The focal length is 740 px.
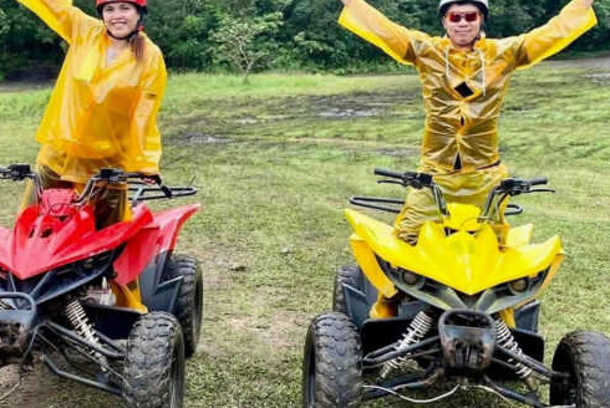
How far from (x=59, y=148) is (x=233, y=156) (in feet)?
25.0

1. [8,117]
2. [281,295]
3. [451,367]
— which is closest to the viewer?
[451,367]

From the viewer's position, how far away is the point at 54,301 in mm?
3214

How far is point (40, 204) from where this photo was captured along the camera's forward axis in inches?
134

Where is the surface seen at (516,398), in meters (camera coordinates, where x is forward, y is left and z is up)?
(3.04, -0.86, -0.79)

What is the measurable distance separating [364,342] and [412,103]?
1570 centimetres

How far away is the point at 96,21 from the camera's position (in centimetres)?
379

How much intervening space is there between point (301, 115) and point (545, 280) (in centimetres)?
1388

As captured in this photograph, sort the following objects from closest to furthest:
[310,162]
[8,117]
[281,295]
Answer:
[281,295]
[310,162]
[8,117]

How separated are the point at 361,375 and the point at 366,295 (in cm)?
108

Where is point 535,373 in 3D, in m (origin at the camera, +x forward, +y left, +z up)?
(3.17, -0.98, -0.72)

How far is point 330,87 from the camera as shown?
24.2 metres

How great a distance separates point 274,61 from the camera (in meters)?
37.5

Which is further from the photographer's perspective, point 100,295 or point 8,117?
point 8,117

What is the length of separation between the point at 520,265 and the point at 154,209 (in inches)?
211

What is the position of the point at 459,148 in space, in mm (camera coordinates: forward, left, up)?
(3762, -785, 281)

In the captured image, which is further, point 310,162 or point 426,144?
point 310,162

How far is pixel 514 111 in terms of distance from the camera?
1669cm

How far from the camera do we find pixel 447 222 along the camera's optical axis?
341cm

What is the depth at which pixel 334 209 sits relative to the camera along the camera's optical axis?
807cm

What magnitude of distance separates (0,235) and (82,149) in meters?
0.64

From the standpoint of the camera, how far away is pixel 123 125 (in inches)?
146
